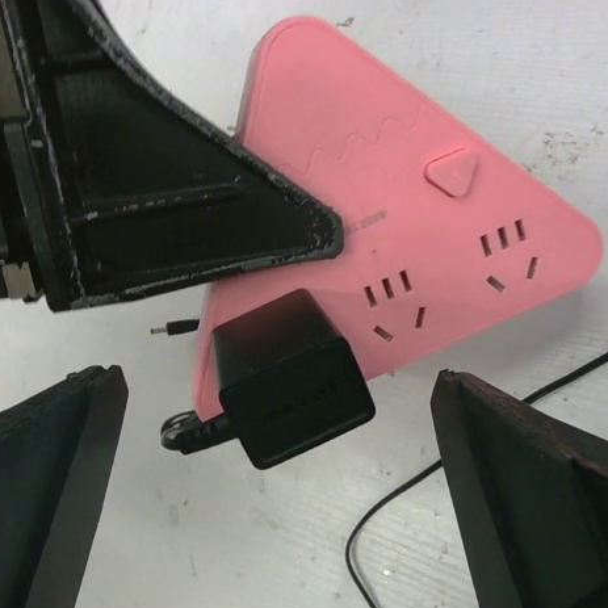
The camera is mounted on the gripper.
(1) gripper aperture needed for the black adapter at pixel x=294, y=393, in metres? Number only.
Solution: 0.03
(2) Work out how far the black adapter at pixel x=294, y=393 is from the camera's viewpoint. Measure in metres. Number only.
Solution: 0.14
